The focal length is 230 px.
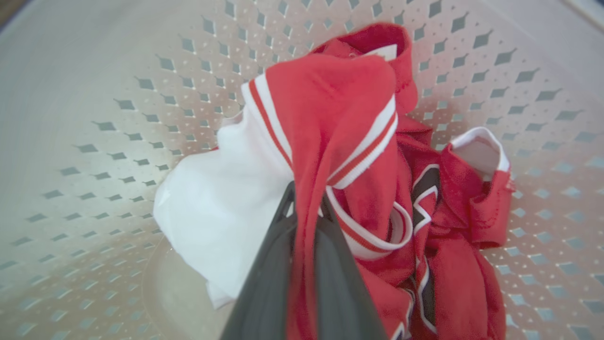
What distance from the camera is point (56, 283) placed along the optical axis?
0.118m

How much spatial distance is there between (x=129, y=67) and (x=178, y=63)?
0.075 ft

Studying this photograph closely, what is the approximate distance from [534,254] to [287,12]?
0.193 meters

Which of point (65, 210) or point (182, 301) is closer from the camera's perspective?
point (65, 210)

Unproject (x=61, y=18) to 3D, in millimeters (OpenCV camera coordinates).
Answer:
(-216, -145, 183)

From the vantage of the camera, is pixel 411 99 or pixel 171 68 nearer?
pixel 171 68

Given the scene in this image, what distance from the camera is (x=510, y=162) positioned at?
0.435 ft

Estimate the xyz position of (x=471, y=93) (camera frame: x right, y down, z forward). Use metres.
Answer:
(0.094, -0.049, 0.124)

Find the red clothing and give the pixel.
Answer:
[331,123]

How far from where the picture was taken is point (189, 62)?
0.373 feet

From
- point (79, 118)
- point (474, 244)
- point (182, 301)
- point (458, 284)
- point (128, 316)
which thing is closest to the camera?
point (79, 118)

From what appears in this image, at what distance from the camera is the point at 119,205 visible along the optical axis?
135 millimetres

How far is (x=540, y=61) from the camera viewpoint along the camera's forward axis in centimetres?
9.3

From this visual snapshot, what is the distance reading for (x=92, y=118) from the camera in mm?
93

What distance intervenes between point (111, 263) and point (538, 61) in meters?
0.265

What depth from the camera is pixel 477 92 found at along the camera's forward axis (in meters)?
0.122

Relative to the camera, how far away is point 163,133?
0.429ft

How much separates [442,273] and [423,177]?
5.8 centimetres
